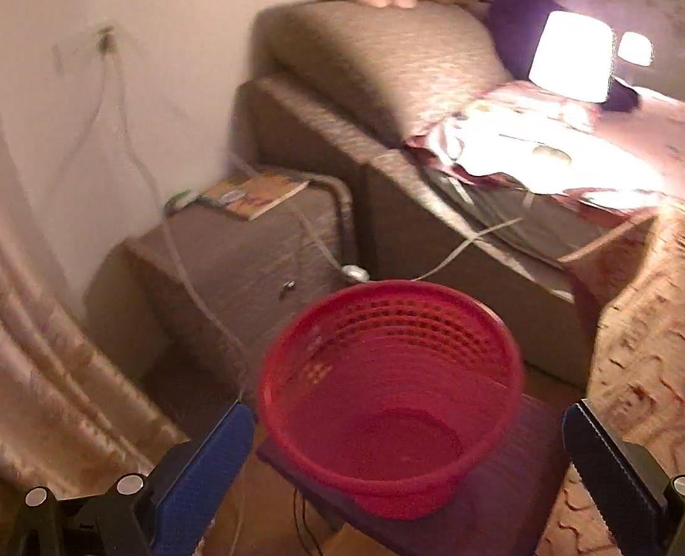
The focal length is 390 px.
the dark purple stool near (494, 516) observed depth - 12.9 inches
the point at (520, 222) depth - 29.8 inches
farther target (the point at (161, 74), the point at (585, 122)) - the point at (585, 122)
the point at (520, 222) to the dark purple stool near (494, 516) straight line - 24.0 inches
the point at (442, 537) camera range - 12.8 inches
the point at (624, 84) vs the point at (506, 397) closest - the point at (506, 397)
